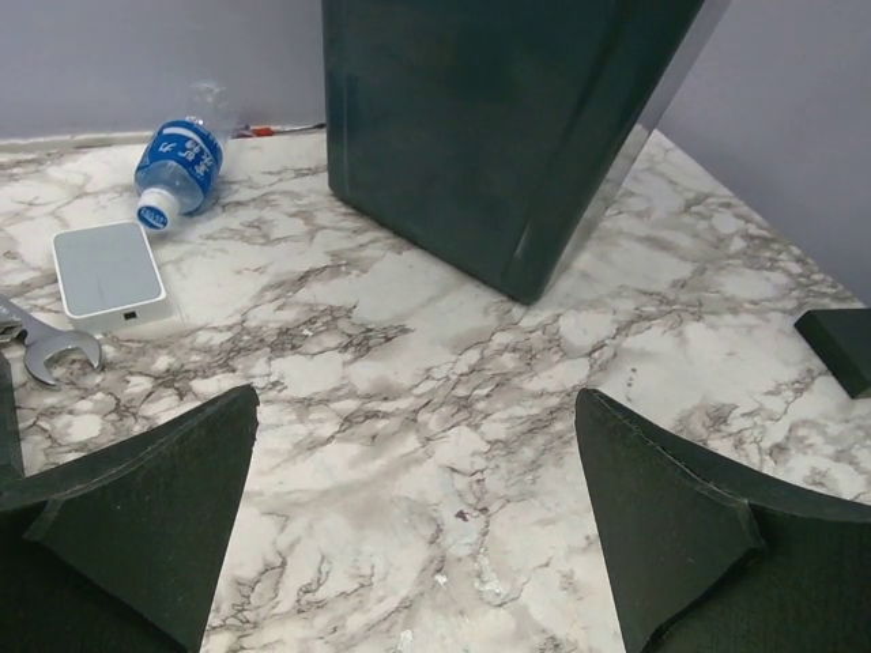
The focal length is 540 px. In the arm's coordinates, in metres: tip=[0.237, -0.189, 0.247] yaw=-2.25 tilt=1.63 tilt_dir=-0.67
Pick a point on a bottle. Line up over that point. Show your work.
Bottle: at (183, 157)
Spot straight below the gripper: (350, 627)
Error right in the picture ~ -0.197 m
Error up in the picture ~ 0.357 m
Picture right, in the arm's axes = (cos(yaw), sin(yaw)) = (cos(-2.25), sin(-2.25)) = (-0.628, -0.778)
Picture up, in the arm's axes = (-sin(yaw), cos(yaw)) = (0.778, -0.628)
Move = error right * picture right + error up * picture up = -0.197 * (-0.628, -0.778) + 0.357 * (0.778, -0.628) = (0.401, -0.071) m
New position = tip + move = (0.237, -0.189) + (0.401, -0.071) = (0.638, -0.260) m
Distance to move = sqrt(0.401**2 + (-0.071)**2) = 0.407 m
Lined up before the move (within 0.02 m)? 0.407 >= 0.02, so no
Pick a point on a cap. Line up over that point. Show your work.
Cap: at (158, 210)
Spot straight below the gripper: (350, 627)
Error right in the picture ~ -0.202 m
Error up in the picture ~ 0.300 m
Picture right, in the arm's axes = (cos(yaw), sin(yaw)) = (cos(-2.25), sin(-2.25)) = (-0.628, -0.778)
Picture up, in the arm's axes = (-sin(yaw), cos(yaw)) = (0.778, -0.628)
Move = error right * picture right + error up * picture up = -0.202 * (-0.628, -0.778) + 0.300 * (0.778, -0.628) = (0.360, -0.031) m
New position = tip + move = (0.237, -0.189) + (0.360, -0.031) = (0.597, -0.220) m
Distance to move = sqrt(0.360**2 + (-0.031)**2) = 0.361 m
Lined up before the move (within 0.02 m)? 0.361 >= 0.02, so no
